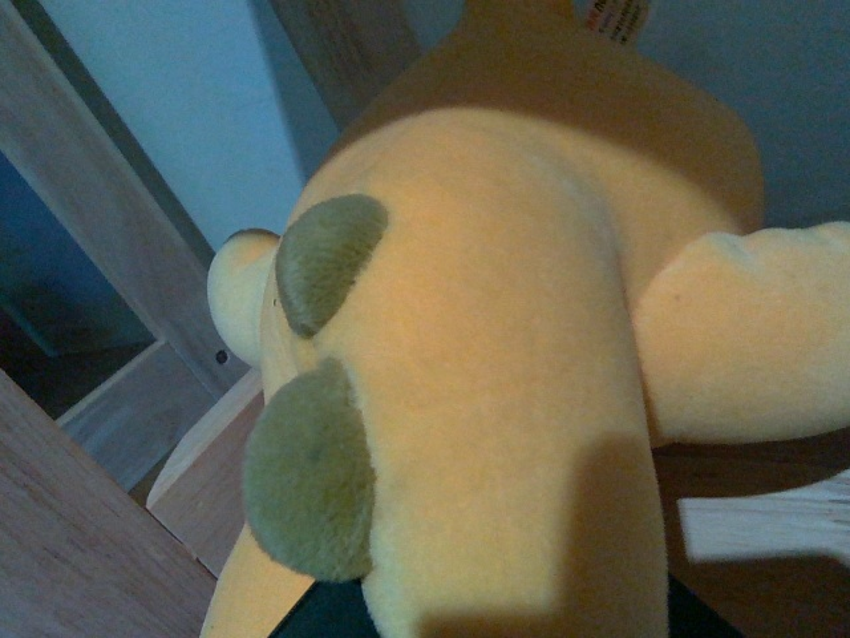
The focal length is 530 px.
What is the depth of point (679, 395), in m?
0.095
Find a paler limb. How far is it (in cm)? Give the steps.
Location: (744, 344)
Opposite edges: (738, 236), (757, 441)
Size in the image = sqrt((757 - 738)^2 + (441 - 236)^2) = 206 px
Real size ≈ 3.9 cm
Distance = focal length * real size / size in the image = 530 * 3.9 / 206 = 10.0 cm
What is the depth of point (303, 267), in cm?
6.7
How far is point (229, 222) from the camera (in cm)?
45.9
